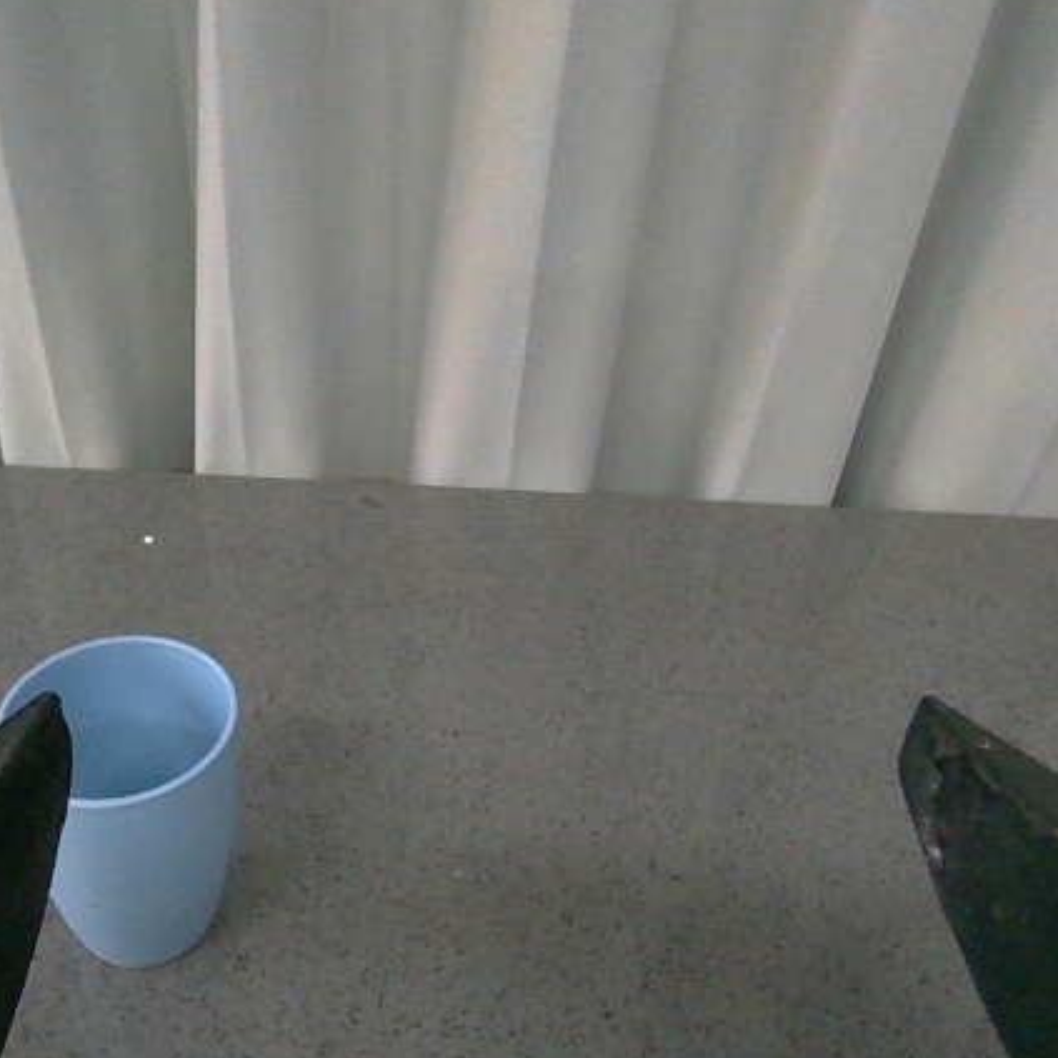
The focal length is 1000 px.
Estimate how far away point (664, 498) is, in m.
0.68
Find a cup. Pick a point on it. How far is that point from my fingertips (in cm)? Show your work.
Where the fingertips would meet: pixel (471, 732), depth ~ 10.2 cm
Cup: pixel (148, 706), depth ~ 37.8 cm
Forward = object depth - fingertip depth = 37.8 - 10.2 = 27.6 cm
Right of the fingertips ~ -9.8 cm
Down from the fingertips ~ 4.8 cm
Distance = sqrt(forward**2 + right**2 + down**2) = sqrt(27.6**2 + (-9.8)**2 + 4.8**2) = 29.7 cm
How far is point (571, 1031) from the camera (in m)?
0.35
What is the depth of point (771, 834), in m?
0.43
